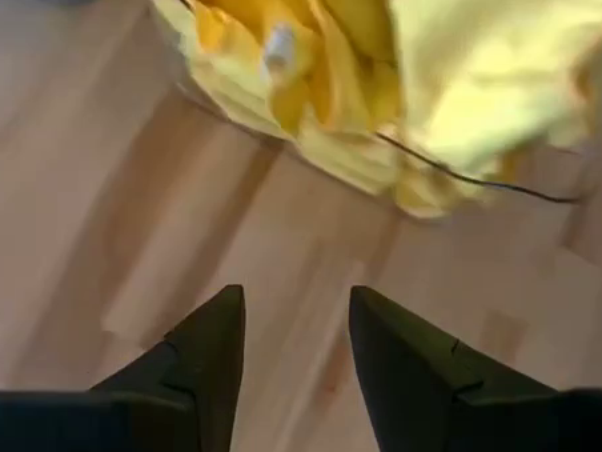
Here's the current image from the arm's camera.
Taking pixel (405, 326) as the reference, pixel (121, 290) is farther away by 16.9 cm.
Taking pixel (401, 104) as the reference, pixel (289, 395) is farther away by 5.0 cm.
Taking pixel (203, 36) as the reference, pixel (227, 246) is farther away by 8.3 cm.
Seen from the camera, pixel (309, 66) lies at a depth of 19.5 cm.
The actual distance between pixel (309, 66) and pixel (289, 395) is close to 19.1 cm.
